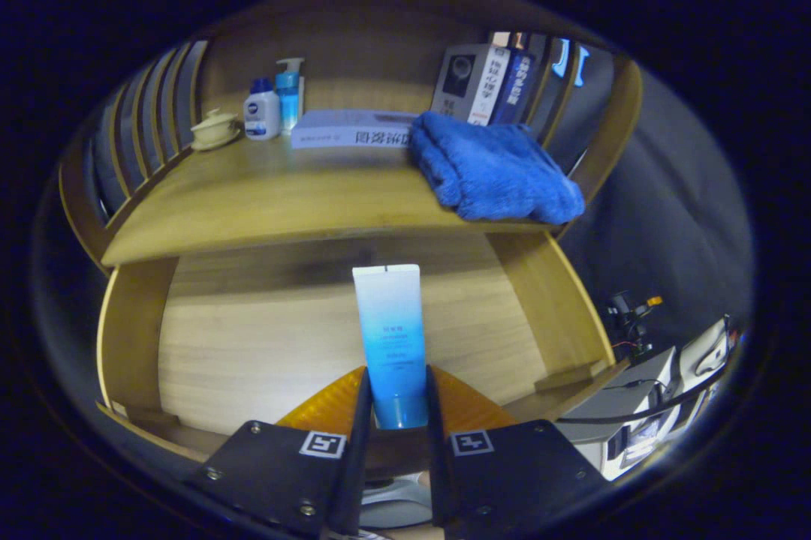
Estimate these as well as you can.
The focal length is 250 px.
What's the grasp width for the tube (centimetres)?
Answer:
3.4 cm
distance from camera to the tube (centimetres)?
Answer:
13.1 cm
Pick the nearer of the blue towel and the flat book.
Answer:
the blue towel
